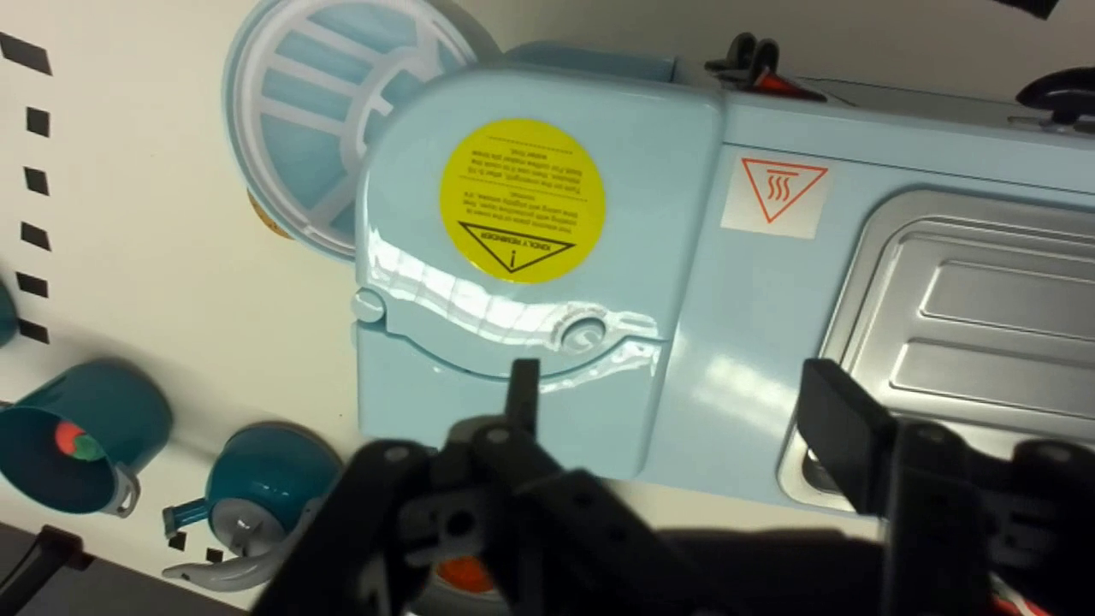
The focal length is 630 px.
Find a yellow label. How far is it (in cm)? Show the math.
Location: (523, 201)
Edge pixels: (439, 201), (605, 201)
Size in pixels = 605 − 439 = 166 px
Physical size ≈ 6.5 cm
Depth = focal length × physical size ÷ size in pixels = 630 × 6.5 ÷ 166 = 24.7 cm
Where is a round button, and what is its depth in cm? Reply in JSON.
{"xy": [584, 334], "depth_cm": 26.4}
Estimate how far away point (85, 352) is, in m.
0.584
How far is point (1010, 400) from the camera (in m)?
0.267
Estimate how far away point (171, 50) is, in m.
0.445
